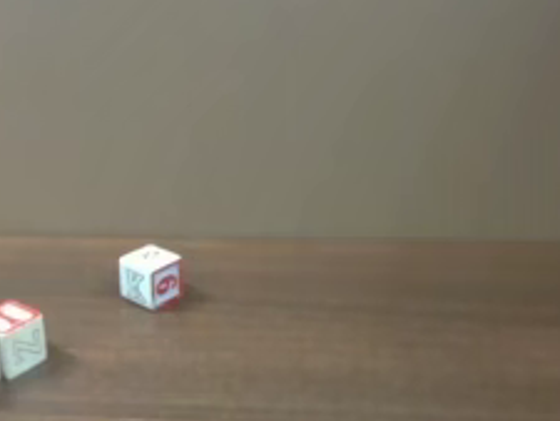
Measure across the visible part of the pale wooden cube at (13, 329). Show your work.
Actual size ≈ 4.0 cm
Opposite edges: (1, 304), (33, 366)
Size in the image = √((33 - 1)² + (366 - 304)²) = 70 px
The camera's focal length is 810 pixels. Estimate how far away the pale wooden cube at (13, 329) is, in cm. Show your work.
Depth = focal length × actual size / size in the image = 810 × 4.0 / 70 = 46.3 cm
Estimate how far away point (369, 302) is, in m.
0.540
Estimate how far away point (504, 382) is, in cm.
45.5
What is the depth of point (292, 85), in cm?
59.3
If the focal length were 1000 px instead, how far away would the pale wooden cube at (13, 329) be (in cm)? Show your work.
Depth = focal length × actual size / size in the image = 1000 × 4.0 / 70 = 57.1 cm
